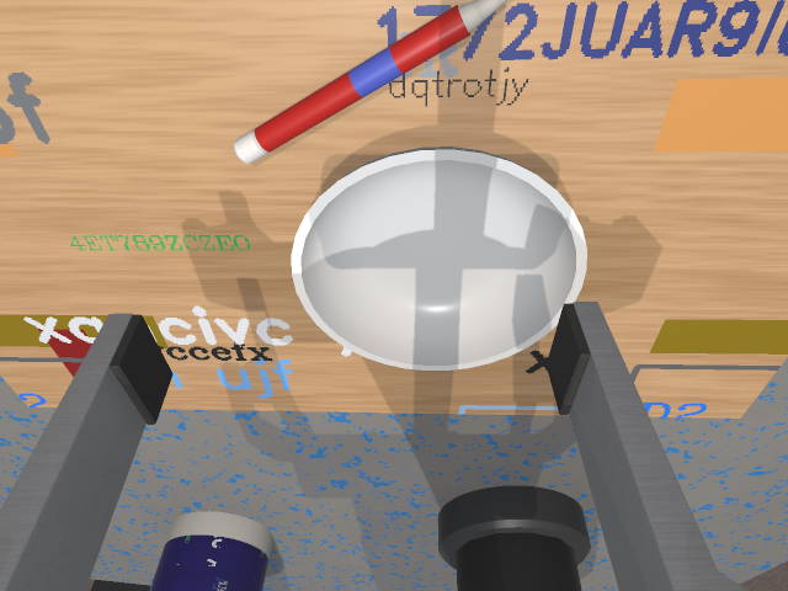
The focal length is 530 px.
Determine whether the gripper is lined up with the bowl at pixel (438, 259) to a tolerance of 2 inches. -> yes
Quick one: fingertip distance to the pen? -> The fingertips are 2.6 inches from the pen.
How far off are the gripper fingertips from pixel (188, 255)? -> It measures 3.8 inches.
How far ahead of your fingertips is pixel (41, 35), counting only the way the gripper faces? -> About 2.7 inches along the axis.
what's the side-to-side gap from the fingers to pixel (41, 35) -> 3.2 inches left or so.
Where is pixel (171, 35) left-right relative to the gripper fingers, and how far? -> 1.9 inches left, roughly.
